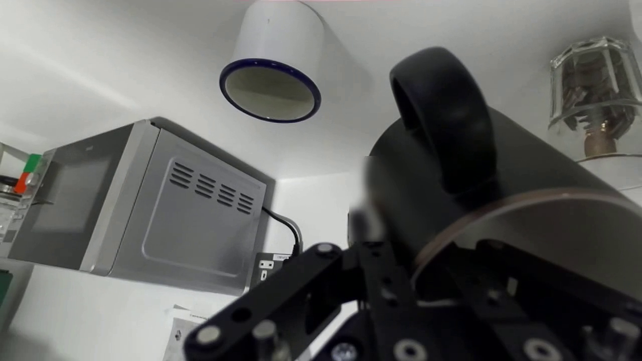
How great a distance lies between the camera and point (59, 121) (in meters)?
0.591

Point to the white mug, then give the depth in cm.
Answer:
[277, 50], 28.2 cm

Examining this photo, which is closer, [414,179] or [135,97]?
[414,179]

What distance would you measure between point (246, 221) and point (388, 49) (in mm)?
394

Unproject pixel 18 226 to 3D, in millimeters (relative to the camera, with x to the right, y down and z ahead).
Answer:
(-521, 77, 626)

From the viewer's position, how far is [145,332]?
740mm

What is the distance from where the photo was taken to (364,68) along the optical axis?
0.386m

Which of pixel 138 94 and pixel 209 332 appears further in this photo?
pixel 138 94

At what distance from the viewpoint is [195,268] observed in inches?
21.39

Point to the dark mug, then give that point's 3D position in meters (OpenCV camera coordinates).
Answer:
(532,160), at (0.075, -0.007, 0.129)

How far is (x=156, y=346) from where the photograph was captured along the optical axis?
71.0 centimetres

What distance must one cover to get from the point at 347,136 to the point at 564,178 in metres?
0.403

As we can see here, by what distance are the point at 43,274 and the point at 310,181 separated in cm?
89.7

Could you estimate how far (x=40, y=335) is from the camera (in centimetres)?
93.1

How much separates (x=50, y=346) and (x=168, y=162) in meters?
0.720

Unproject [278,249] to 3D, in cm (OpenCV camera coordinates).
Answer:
(-7.6, 12.1, 64.6)

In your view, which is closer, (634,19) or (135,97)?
(634,19)

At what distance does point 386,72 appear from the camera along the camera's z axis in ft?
1.266

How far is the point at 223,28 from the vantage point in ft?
1.186
